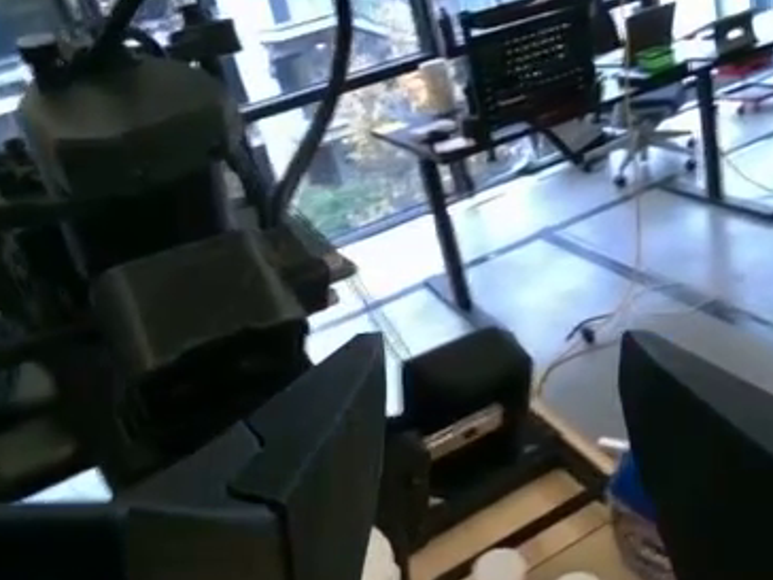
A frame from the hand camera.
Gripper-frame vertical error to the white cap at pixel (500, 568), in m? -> The up/down move of the end effector in its own frame that lines it up with the white cap at pixel (500, 568) is 0.24 meters down.
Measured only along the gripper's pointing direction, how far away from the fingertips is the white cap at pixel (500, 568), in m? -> The fingertips would come level with the white cap at pixel (500, 568) after a forward move of 0.18 meters.
